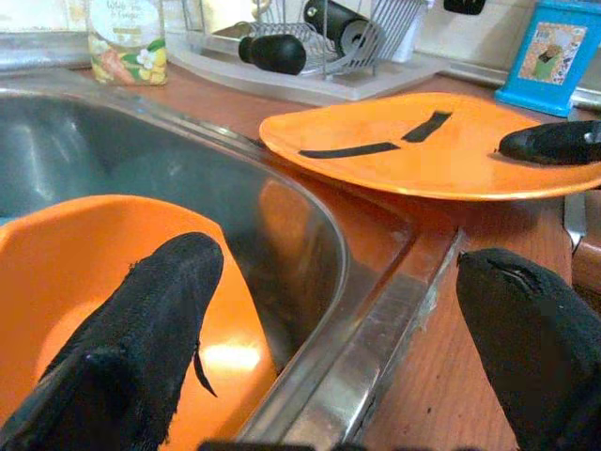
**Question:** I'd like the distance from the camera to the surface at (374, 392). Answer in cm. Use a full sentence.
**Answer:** From the viewpoint of this photo, the surface at (374, 392) is 14.0 centimeters away.

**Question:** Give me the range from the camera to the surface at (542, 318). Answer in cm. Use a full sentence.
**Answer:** Along the camera's viewing axis, the surface at (542, 318) is 6.9 centimeters out.

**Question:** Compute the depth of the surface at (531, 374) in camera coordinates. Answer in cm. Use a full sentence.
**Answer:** The estimated depth of the surface at (531, 374) from the camera is 7.2 centimeters.

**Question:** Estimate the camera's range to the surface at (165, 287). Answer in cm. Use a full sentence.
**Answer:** The camera is separated from the surface at (165, 287) by 7.3 centimeters.

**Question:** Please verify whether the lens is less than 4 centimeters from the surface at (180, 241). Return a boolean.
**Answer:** False

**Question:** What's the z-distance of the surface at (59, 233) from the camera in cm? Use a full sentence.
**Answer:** From the lens, the surface at (59, 233) is about 18.2 centimeters away.

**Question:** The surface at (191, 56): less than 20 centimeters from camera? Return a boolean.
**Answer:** False

